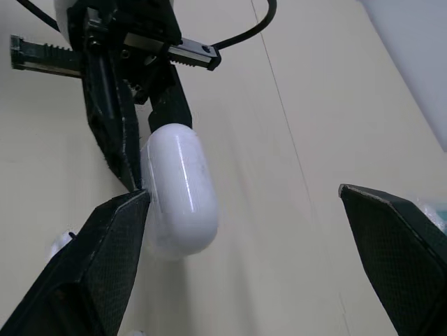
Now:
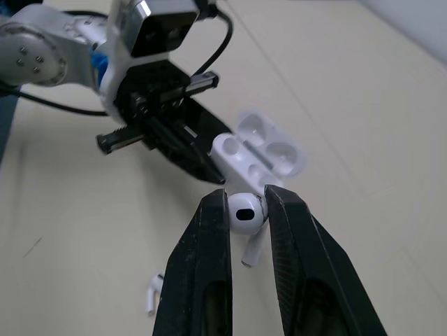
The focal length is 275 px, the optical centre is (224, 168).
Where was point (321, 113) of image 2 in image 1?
[306, 105]
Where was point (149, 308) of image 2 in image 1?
hidden
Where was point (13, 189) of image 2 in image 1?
out of view
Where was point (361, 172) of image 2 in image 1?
[325, 176]
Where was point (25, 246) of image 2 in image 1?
out of view
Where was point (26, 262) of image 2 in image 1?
out of view
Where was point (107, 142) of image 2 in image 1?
moved
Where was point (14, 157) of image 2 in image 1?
out of view
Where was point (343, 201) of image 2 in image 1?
[304, 199]
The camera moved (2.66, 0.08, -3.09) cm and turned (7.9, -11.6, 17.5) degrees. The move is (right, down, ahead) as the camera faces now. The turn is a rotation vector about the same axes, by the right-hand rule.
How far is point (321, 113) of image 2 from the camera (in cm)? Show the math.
Match in image 1: (306, 105)
Lens distortion: small
Without the rotation = (306, 105) rotated by (-7.9, 11.6, -17.5) degrees = (348, 109)
Shift in x = 348 - 321 = 27 px
Pixels from centre = 348 - 224 = 124 px
Depth = (focal length * move right - pixels from centre * move ahead) / shift = (275 * 2.66 - 124 * (-3.09)) / 27 = (731.5 - (-383.16)) / 27 = 1114.66 / 27 = 41.3 cm
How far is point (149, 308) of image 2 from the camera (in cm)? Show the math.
Match in image 1: hidden, so can't triangulate
Estimated depth ~ 21.7 cm
